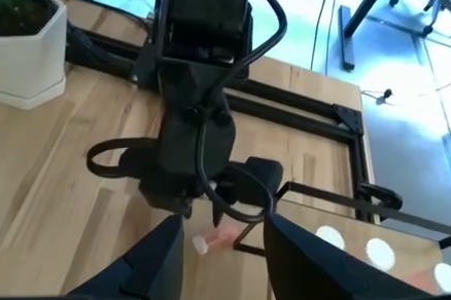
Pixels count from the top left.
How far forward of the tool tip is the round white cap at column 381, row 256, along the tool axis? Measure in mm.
The round white cap at column 381, row 256: 139 millimetres.
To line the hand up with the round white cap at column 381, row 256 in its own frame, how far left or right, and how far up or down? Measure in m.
Move 0.144 metres to the right and 0.110 metres down.
